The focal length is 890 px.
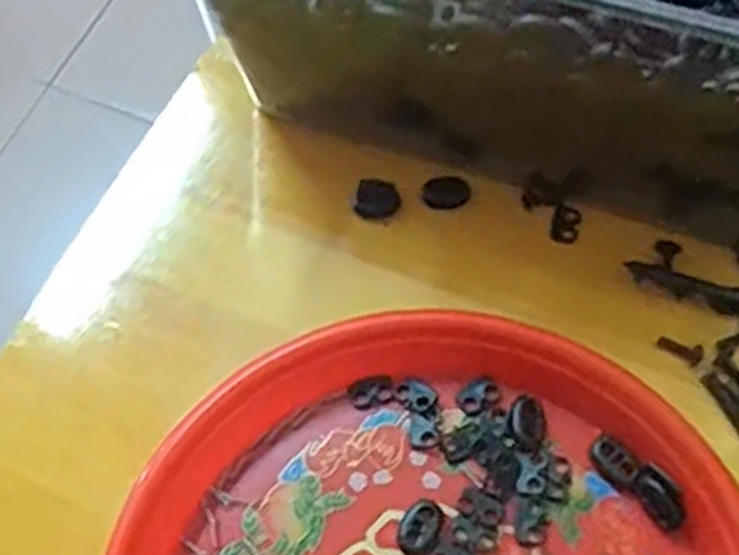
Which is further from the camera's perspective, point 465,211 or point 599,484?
point 465,211

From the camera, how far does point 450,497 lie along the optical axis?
34.8 cm

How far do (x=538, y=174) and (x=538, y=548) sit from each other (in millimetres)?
169

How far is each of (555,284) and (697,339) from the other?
2.50 inches

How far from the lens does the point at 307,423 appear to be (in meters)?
0.365

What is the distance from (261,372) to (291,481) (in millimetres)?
45

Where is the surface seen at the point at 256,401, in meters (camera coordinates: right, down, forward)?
(-0.045, 0.049, 0.353)

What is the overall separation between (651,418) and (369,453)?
0.111m

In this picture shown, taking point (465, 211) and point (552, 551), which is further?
point (465, 211)

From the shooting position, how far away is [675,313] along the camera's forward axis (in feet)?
1.249

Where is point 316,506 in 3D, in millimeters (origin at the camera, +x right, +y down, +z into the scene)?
(-21, 90, 349)

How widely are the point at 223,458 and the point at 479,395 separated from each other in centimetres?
10.6

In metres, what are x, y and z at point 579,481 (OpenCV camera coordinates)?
(0.083, 0.080, 0.350)

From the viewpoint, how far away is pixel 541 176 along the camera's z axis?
16.29 inches

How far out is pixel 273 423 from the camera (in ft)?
1.180

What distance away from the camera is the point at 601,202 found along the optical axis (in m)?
0.410

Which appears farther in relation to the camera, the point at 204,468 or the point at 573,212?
the point at 573,212

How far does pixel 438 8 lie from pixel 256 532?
0.696 ft

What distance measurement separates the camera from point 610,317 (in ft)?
1.263

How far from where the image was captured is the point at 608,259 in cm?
39.7

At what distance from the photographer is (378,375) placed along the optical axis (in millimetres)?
369
